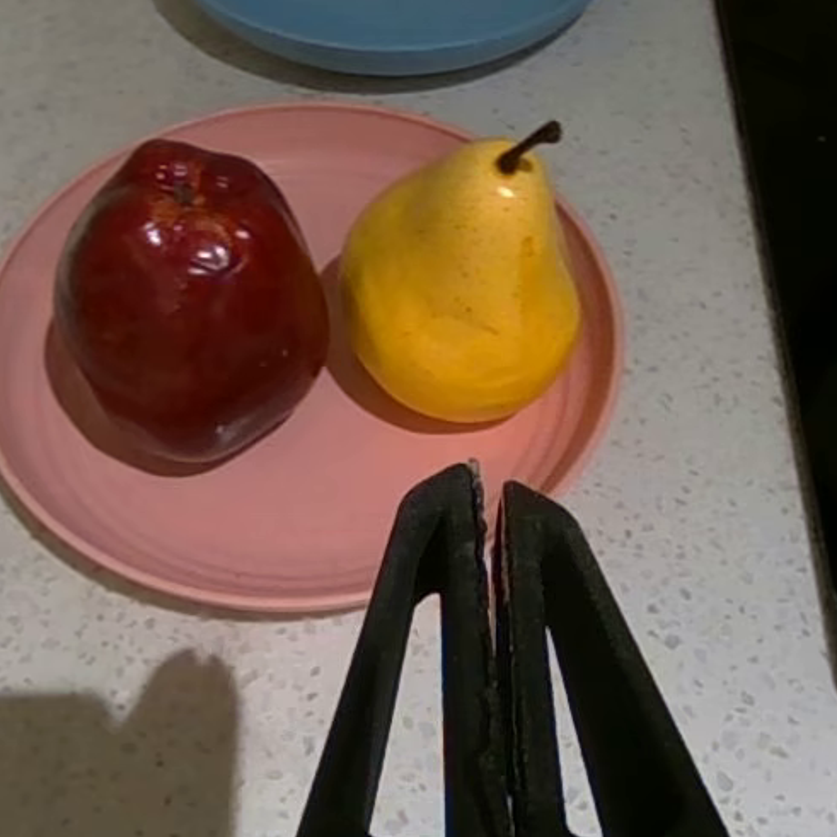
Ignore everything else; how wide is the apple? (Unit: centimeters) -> 6.5 centimetres
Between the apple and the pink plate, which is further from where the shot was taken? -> the pink plate
